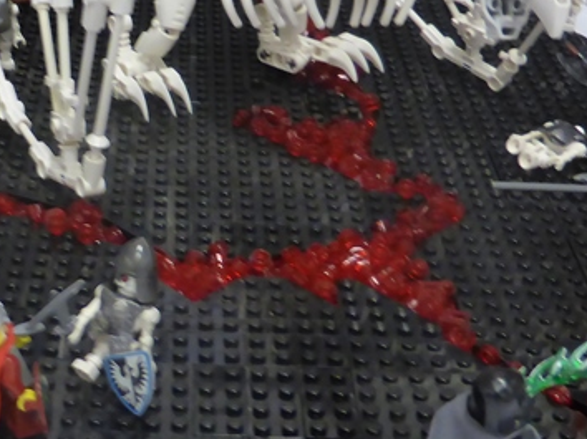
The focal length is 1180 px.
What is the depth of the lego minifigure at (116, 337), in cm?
34.5
